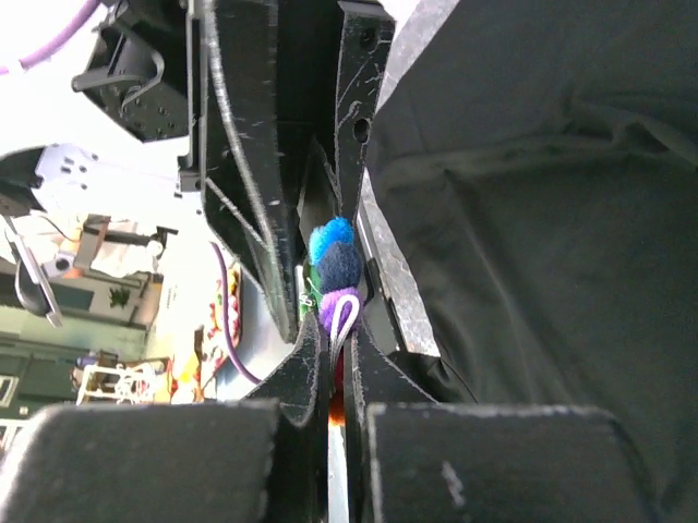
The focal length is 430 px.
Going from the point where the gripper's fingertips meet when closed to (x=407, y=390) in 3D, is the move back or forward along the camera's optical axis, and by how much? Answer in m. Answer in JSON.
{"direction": "back", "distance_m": 0.067}

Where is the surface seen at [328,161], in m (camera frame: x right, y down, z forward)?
(-0.008, -0.043, 0.183)

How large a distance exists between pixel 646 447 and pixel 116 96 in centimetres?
36.1

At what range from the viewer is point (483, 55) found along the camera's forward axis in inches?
16.53

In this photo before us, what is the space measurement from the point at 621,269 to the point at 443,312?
146 mm

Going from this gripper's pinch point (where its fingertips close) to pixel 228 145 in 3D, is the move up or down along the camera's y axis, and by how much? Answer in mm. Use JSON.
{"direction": "up", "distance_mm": 68}

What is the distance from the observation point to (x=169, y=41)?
0.22 m

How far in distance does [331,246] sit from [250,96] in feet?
0.19

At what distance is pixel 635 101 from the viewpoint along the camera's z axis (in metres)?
0.27

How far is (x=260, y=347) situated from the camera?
0.70 m

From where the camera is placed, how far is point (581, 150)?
0.967 ft

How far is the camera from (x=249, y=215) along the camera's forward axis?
0.17 metres

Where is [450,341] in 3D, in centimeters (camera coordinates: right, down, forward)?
(8.6, 6.5, 35.2)

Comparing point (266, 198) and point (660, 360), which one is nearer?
point (266, 198)

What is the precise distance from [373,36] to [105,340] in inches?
232.23

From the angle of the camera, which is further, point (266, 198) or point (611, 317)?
point (611, 317)

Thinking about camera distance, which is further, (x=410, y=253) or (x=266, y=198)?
(x=410, y=253)

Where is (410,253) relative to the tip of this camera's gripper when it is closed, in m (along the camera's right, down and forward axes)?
(0.066, -0.030, 0.285)

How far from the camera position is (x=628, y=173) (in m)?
0.27

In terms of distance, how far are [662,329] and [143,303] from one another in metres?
6.20

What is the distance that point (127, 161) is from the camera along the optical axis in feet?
1.42

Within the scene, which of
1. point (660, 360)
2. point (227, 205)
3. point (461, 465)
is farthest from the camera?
point (660, 360)

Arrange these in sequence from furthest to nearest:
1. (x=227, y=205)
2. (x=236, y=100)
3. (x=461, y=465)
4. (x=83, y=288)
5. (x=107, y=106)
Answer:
(x=83, y=288) → (x=107, y=106) → (x=227, y=205) → (x=236, y=100) → (x=461, y=465)

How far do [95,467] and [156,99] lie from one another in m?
0.27

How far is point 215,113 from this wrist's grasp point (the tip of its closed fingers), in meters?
0.09

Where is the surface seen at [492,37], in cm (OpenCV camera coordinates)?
(14.3, -22.2, 41.6)

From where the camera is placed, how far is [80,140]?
325 mm
